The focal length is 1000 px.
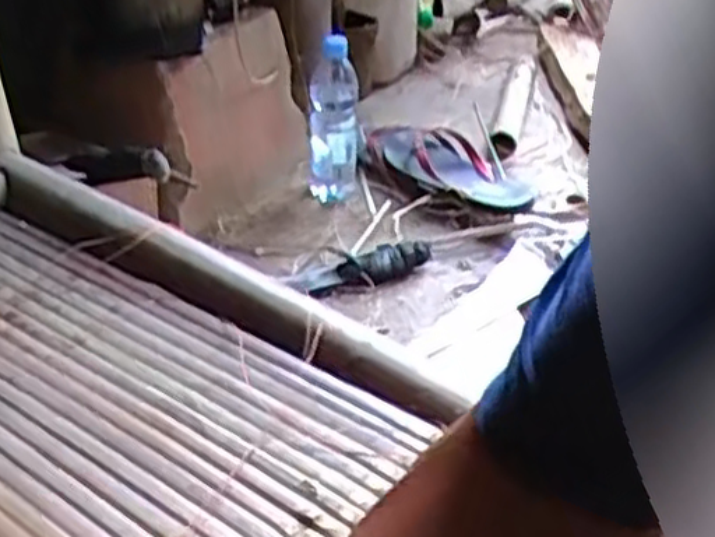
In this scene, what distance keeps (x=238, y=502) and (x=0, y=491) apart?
0.14 m

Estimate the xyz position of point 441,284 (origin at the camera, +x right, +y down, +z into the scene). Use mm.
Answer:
(111, 21, 1324)

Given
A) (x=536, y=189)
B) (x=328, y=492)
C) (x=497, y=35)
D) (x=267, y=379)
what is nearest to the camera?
(x=328, y=492)

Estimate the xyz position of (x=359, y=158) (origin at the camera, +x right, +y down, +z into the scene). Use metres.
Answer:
(0.003, -0.167, 1.526)

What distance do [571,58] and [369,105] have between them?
414mm

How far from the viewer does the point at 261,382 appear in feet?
2.17

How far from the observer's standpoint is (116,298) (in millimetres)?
739

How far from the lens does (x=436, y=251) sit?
135.9 cm

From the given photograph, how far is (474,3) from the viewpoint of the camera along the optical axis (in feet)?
7.01

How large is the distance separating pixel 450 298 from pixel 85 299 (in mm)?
648

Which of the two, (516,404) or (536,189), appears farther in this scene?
(536,189)

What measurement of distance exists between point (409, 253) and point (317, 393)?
2.294 ft

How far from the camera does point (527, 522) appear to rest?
0.959ft

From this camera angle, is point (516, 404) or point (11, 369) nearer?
point (516, 404)

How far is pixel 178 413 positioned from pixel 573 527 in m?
0.39

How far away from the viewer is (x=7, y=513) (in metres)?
0.56

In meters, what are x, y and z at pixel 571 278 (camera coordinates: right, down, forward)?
(0.064, 0.003, 0.297)

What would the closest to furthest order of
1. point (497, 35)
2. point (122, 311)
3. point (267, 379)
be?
point (267, 379), point (122, 311), point (497, 35)

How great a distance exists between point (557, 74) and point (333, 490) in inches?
55.49

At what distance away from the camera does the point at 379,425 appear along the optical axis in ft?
2.07

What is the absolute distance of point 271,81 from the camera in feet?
4.83

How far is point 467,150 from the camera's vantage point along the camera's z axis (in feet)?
5.20

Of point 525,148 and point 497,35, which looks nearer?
point 525,148
